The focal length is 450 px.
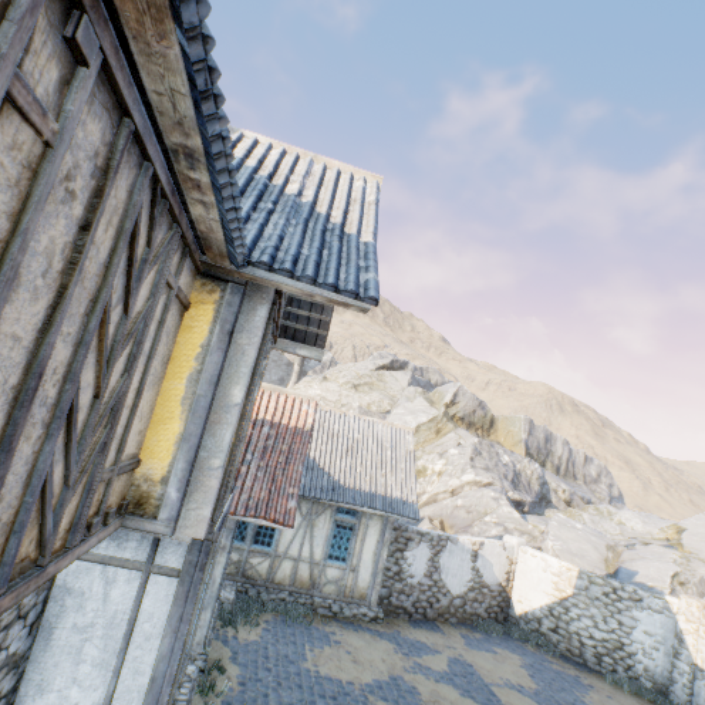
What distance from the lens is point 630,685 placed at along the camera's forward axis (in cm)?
1390

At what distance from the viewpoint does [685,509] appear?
63861 millimetres

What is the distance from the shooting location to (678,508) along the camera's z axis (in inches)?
2503

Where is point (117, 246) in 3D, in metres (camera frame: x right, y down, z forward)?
(-1.50, -0.67, 2.90)

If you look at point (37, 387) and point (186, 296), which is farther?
point (186, 296)

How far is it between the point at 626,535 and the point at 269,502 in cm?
2243

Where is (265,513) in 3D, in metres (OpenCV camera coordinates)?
(-1.89, 3.49, 9.80)

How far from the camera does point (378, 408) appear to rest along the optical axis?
4510 centimetres

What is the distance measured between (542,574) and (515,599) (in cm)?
145

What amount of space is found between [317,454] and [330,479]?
106 centimetres

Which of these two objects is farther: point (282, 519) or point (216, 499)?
point (282, 519)

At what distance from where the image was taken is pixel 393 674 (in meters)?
11.5

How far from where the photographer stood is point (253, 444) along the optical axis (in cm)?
1120

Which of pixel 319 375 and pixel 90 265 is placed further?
pixel 319 375

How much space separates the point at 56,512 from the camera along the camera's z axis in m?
3.08

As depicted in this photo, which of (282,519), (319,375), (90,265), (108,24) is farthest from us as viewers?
(319,375)

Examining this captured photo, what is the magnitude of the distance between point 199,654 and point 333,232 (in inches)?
360

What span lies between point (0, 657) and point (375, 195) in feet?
24.4

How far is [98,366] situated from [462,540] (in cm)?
1640

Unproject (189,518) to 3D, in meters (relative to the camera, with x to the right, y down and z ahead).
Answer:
(-1.80, 1.83, 5.01)

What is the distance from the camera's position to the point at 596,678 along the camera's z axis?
14.4 metres

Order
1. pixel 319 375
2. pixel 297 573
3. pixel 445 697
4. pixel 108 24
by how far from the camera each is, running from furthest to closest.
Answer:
pixel 319 375 → pixel 297 573 → pixel 445 697 → pixel 108 24

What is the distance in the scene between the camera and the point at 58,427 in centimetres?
271
